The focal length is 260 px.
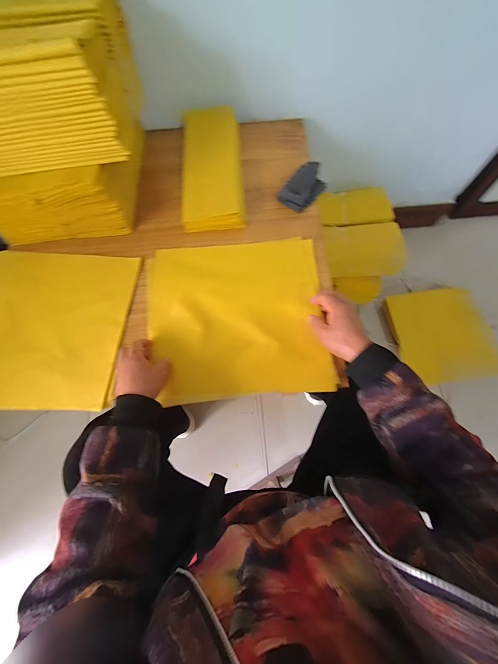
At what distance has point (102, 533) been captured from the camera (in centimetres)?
26.0

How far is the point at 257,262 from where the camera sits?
0.49 meters

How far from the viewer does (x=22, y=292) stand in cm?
50.0

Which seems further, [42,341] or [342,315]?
[42,341]

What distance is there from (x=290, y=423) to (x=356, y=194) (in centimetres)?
74.0

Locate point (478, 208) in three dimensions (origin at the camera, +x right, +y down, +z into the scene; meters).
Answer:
(0.894, -0.481, 1.004)

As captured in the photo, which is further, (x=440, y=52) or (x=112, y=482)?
(x=440, y=52)

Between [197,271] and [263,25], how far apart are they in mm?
1357

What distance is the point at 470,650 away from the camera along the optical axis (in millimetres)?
123

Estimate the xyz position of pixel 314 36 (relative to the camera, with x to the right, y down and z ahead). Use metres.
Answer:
(0.263, -1.197, 1.046)

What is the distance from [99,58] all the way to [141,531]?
2.230 ft

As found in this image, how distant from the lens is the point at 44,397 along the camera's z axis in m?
0.43

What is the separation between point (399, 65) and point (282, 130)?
26.48 inches

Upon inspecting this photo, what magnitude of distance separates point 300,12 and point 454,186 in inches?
36.59

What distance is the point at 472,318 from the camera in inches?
33.17

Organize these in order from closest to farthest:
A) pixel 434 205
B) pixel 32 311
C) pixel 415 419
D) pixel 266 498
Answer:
pixel 415 419
pixel 266 498
pixel 32 311
pixel 434 205

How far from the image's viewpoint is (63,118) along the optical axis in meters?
0.40

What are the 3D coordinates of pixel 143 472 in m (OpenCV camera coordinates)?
(-0.128, 0.170, 0.312)

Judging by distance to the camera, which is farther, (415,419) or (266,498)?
(266,498)

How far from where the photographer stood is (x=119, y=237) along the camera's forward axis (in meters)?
0.55

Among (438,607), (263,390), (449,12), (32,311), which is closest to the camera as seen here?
(438,607)

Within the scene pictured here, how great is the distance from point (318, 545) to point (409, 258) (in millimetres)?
1266

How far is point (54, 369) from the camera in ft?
1.48
